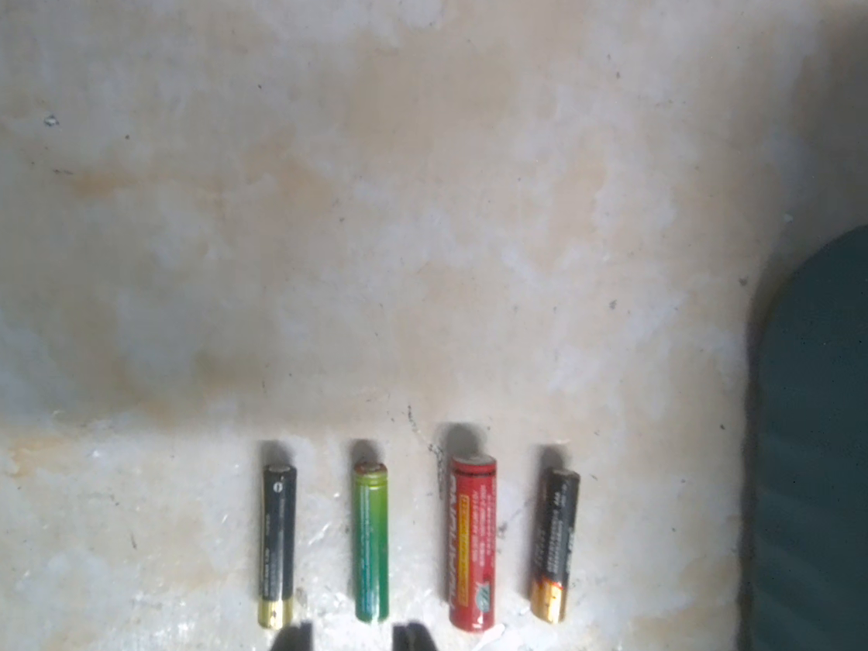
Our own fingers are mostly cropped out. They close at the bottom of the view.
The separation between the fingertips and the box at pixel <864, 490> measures 5 inches.
